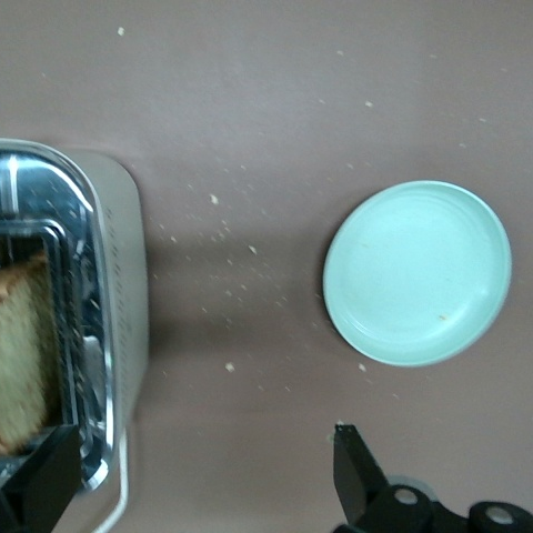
Operator: How far ahead along the tool axis is the toaster @ [13, 200] from the TCP in cm? A rough figure will do. Write numbers in words.
Robot: Ten centimetres.
Operator: which way to nudge the arm for the mint-green plate @ [418, 269], left or right
Robot: Right.
Operator: Tell me the along-axis distance from the gripper's tips to the mint-green plate @ [418, 269]. I need it in cm. A rough figure will do. Write numbers in words.
Robot: Thirty-one centimetres.
Operator: Compared with the jaws, is the toaster @ [13, 200] on the left or the right?
Robot: Left.
